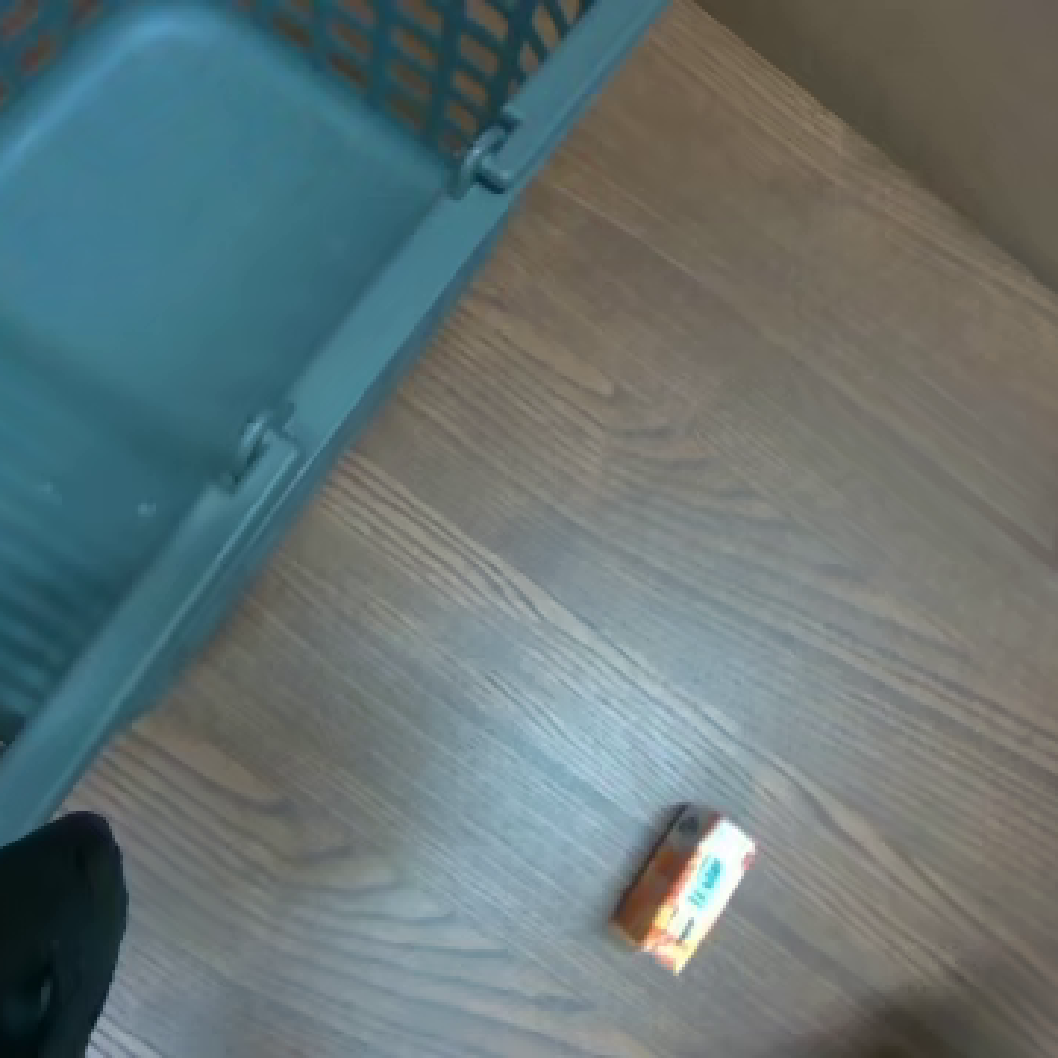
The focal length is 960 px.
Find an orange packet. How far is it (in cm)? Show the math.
Location: (683, 886)
Opposite edges: (644, 950), (726, 821)
Span in the image = sqrt((726 - 644)^2 + (950 - 821)^2) = 153 px
Physical span: about 7.3 cm
Distance from the camera = focal length * physical span / span in the image = 960 * 7.3 / 153 = 45.8 cm
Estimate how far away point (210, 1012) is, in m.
0.446
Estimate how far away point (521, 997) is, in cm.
47.9
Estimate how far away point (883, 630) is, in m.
0.568
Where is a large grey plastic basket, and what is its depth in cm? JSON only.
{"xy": [77, 236], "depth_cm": 48.9}
